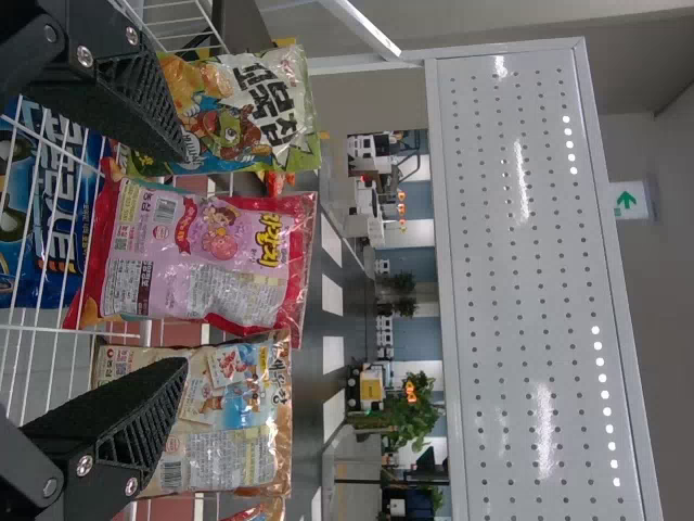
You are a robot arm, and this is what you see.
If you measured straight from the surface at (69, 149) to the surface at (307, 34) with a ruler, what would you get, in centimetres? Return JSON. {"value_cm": 167.9}
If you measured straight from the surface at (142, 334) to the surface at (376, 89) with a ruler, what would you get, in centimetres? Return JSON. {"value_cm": 194.9}
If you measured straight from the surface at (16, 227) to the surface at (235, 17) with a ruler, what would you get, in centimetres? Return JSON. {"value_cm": 117.5}
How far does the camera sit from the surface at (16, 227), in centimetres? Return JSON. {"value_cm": 42.5}
